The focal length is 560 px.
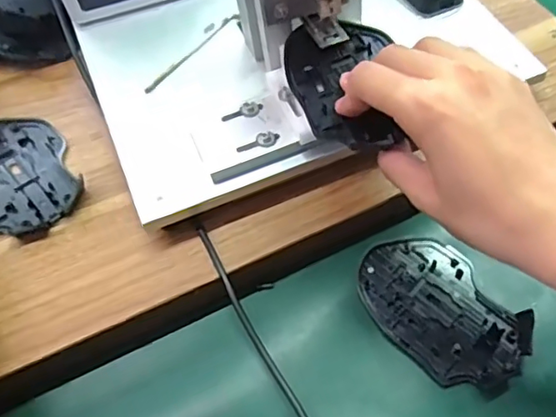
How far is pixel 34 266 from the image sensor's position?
1.240 ft

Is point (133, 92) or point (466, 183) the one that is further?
point (133, 92)

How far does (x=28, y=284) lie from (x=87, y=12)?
230mm

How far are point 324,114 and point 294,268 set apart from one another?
0.10 meters

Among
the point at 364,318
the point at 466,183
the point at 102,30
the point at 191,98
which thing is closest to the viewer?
the point at 466,183

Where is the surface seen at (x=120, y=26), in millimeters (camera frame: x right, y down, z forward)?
(-124, -146, 476)

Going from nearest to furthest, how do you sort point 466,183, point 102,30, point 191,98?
point 466,183
point 191,98
point 102,30

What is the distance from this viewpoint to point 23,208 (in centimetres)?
40.1

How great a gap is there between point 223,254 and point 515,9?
33.0 cm

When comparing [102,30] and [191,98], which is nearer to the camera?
[191,98]

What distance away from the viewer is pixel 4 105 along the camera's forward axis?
463 mm

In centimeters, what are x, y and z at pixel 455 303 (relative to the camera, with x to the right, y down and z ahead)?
(11.5, 6.1, 35.2)

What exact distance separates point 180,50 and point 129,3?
0.08m

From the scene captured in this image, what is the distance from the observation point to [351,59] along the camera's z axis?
1.162 feet

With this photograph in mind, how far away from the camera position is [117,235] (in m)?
0.38

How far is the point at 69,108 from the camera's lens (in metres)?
0.45

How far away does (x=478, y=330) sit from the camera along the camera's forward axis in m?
0.34

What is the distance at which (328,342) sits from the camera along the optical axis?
1.147ft

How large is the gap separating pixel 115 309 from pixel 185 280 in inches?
1.71

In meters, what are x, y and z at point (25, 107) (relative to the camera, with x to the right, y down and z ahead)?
(-0.190, -0.077, 0.459)

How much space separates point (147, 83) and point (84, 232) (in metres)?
0.12

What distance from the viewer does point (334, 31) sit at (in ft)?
1.19

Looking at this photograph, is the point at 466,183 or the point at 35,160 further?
the point at 35,160
